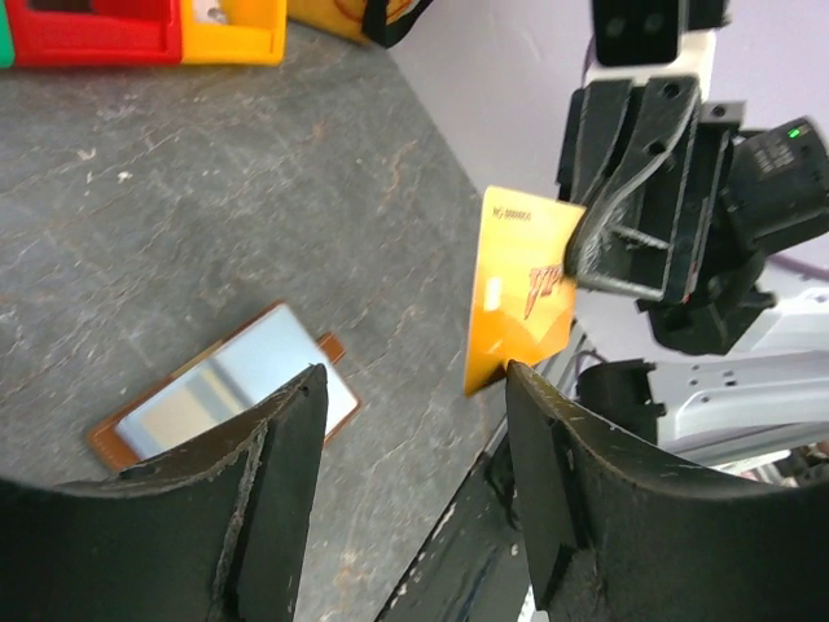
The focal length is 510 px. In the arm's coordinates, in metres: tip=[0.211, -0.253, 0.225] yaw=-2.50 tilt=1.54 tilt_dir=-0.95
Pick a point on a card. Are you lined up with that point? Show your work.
Card: pixel (525, 292)
Going straight down, the gripper lands at: (415, 379)
Offset right in the image ≈ 0.016 m
Offset up in the image ≈ 0.023 m
Image right, in the arm's axes = (cos(yaw), sin(yaw)) = (cos(-2.50), sin(-2.50)) = (-0.801, -0.598)
Image up, in the arm's axes = (-sin(yaw), cos(yaw)) = (0.598, -0.801)
Move = offset right × image right + offset up × image up = 0.016 × (-0.801, -0.598) + 0.023 × (0.598, -0.801) = (0.001, -0.028) m
Goal = tip + move = (0.211, -0.253) + (0.001, -0.028) = (0.212, -0.281) m
Distance to move = √(0.001² + (-0.028)²) = 0.028 m
Lined up (within 0.02 m)? 0.028 ≥ 0.02, so no
